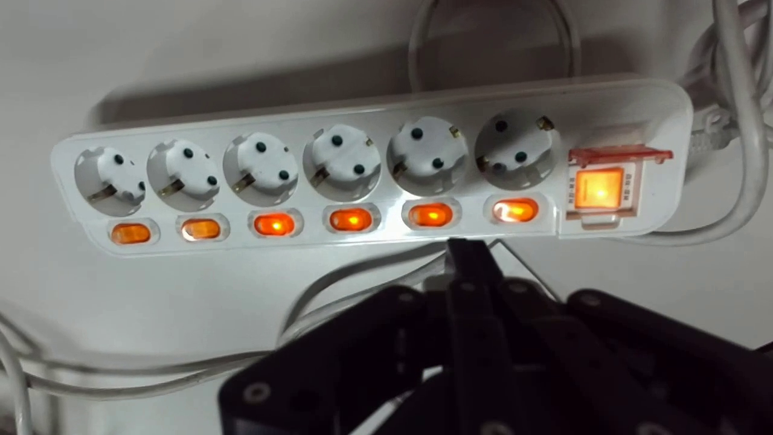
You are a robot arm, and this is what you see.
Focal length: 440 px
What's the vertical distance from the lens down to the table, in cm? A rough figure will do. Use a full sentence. The camera is 26 cm above the table.
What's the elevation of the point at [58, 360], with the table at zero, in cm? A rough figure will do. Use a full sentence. Relative to the table, the height of the point at [58, 360] is 0 cm.
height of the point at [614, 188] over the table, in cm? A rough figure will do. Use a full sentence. Relative to the table, the height of the point at [614, 188] is 6 cm.
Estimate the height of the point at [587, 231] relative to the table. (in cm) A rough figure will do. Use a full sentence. The point at [587, 231] is 6 cm above the table.
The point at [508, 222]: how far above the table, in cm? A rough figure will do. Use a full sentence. Measured up from the table, the point at [508, 222] is at 5 cm.
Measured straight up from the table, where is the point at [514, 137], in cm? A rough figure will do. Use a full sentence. The point at [514, 137] is 4 cm above the table.
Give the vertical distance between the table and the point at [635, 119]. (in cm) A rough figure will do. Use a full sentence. Relative to the table, the height of the point at [635, 119] is 6 cm.
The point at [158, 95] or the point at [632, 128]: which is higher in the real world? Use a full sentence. Of the point at [158, 95] and the point at [632, 128], the point at [632, 128] is higher.
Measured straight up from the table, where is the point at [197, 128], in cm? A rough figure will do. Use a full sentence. Relative to the table, the height of the point at [197, 128] is 5 cm.
